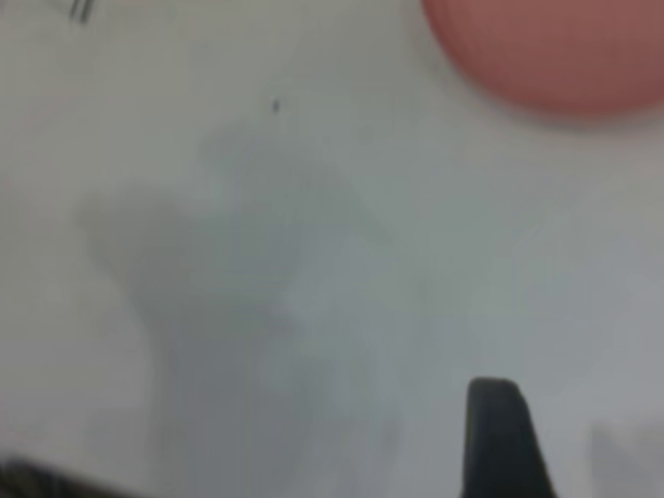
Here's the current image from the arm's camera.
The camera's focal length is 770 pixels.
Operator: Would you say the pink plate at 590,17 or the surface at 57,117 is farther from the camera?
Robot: surface at 57,117
